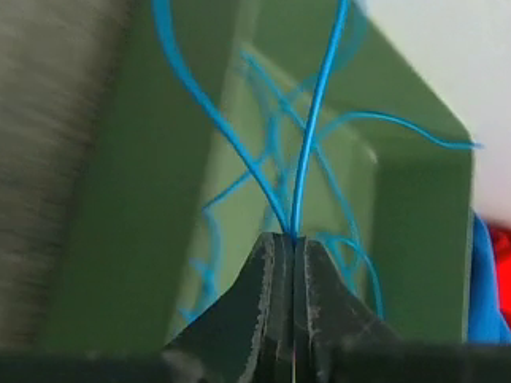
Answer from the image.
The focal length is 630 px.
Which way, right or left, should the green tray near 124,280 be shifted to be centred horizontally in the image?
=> right
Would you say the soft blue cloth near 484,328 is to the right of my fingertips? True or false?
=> true
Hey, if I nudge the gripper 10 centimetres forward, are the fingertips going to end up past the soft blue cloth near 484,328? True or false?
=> true
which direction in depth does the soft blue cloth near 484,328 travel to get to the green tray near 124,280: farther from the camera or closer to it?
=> closer
